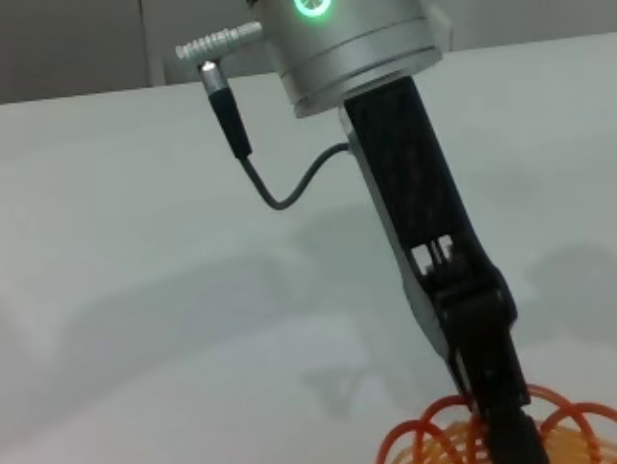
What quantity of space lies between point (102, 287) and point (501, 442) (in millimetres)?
255

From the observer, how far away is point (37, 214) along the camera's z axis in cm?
63.0

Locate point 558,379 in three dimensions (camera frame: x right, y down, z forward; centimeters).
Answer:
(11.1, 6.5, 51.4)

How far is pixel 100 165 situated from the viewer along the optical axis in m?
0.676

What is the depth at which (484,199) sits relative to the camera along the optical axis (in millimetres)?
647

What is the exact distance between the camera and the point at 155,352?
529 millimetres

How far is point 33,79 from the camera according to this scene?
2219 millimetres

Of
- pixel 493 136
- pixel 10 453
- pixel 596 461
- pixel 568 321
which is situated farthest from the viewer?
pixel 493 136

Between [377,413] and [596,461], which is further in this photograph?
[377,413]

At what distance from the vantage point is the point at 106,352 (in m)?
0.529

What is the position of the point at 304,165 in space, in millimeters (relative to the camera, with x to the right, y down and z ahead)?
(-2, -39, 677)

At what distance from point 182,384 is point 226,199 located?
160 millimetres

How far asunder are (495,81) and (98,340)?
0.365 metres

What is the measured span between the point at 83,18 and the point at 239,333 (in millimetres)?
1721

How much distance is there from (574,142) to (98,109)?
299 mm

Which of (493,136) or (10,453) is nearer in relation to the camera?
(10,453)

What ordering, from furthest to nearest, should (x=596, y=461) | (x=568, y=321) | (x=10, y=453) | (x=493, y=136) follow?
(x=493, y=136)
(x=568, y=321)
(x=10, y=453)
(x=596, y=461)

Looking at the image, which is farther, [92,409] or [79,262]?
[79,262]

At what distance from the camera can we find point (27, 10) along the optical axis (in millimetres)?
2142

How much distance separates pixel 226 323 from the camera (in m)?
0.547

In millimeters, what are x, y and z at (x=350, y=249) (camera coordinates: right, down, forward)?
(22, 9, 603)

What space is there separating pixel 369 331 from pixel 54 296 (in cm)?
15.3

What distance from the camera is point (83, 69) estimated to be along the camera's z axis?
2216 millimetres
